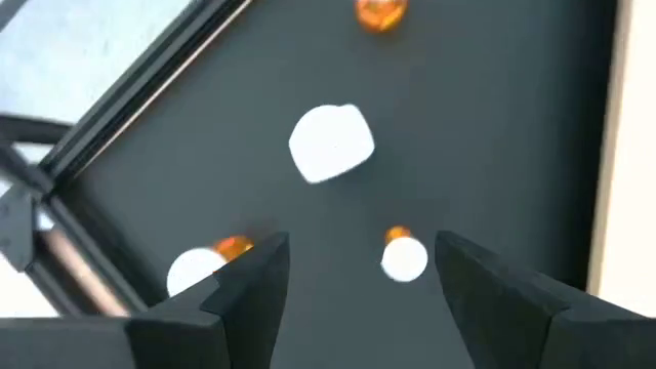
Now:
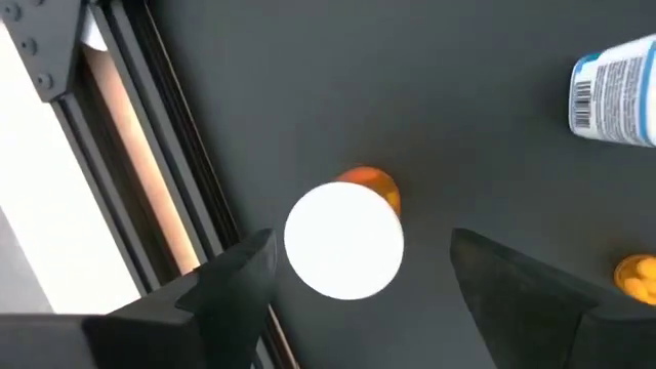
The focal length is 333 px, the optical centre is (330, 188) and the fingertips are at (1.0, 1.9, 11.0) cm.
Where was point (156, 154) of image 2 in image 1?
[99, 277]
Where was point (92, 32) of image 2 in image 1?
[42, 220]
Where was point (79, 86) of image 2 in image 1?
[40, 255]
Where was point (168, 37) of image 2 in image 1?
[91, 204]
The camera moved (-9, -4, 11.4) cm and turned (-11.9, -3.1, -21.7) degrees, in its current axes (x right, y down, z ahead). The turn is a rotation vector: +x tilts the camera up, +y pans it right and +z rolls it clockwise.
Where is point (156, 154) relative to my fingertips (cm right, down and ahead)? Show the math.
In image 1: (99, 277)
Lens distortion: small, but the point shifts too little to triangulate reliably
Depth by eye ≈ 18.8 cm
Right of the camera = (x - centre x) · depth / focal length = (156 - 330) · 18.8 / 333 = -9.8 cm
Down from the camera = (y - centre y) · depth / focal length = (154 - 188) · 18.8 / 333 = -1.9 cm
Offset = (right, down, depth) - fingertips = (-9.8, -1.9, 18.8) - (1.0, 1.9, 11.0) = (-10.8, -3.8, 7.8) cm
Is that point where the fingertips would close? no
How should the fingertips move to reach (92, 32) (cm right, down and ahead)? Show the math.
In image 1: (42, 220)
Lens distortion: small
With the camera's turn undone = (42, 220) rotated by (11.9, 3.1, 21.7) degrees = (84, 47)
Disparity in y = 47 - 32 = 15 px
Pixels from centre = 47 - 188 = -141 px
Depth = (focal length · move down - pixels from centre · move ahead) / disparity = (333 · (-4) - (-141) · 11.4) / 15 = (-1332 - (-1607.4)) / 15 = 275.4 / 15 = 18.4 cm
Right of the camera ≈ -13.3 cm
Down from the camera ≈ -8.8 cm
Offset = (right, down, depth) - fingertips = (-13.3, -8.8, 18.4) - (1.0, 1.9, 11.0) = (-14.3, -10.7, 7.4) cm
Is that point where the fingertips would close? no
